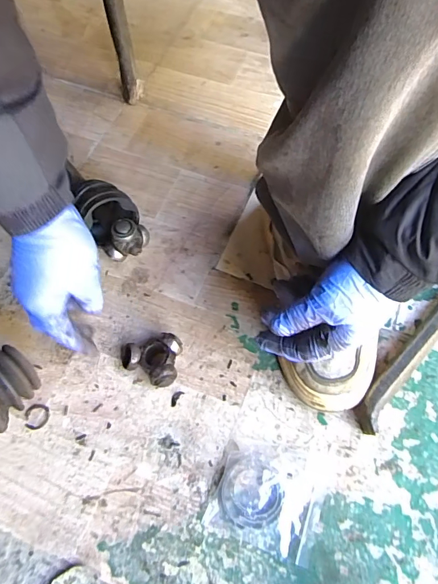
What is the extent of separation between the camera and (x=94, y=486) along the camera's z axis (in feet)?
1.443

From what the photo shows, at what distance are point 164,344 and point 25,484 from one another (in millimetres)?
202

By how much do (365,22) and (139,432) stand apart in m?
0.421

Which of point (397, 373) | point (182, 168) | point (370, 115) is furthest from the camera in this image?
point (182, 168)

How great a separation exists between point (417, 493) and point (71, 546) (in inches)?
13.78

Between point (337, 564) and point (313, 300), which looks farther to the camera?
point (337, 564)

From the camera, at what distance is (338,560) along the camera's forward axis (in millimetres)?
409

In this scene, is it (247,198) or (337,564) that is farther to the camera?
(247,198)

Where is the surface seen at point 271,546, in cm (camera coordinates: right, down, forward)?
(5.1, 24.7, 41.3)

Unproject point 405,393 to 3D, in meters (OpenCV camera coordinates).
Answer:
(0.212, 0.115, 0.482)

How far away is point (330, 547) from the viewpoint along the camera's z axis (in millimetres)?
414

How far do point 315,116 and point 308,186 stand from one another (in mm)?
69

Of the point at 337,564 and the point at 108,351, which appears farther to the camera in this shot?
the point at 108,351

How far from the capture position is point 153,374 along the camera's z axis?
0.466 meters

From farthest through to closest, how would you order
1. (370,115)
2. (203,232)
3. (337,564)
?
(203,232), (337,564), (370,115)

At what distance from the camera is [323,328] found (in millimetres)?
376

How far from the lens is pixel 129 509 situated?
43.0cm

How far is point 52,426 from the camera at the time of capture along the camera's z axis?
0.468 m

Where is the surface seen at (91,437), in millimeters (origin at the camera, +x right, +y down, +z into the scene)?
(-139, 159, 464)

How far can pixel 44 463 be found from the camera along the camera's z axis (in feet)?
1.484

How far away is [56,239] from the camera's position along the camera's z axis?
0.378m

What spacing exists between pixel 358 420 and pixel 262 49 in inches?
27.72
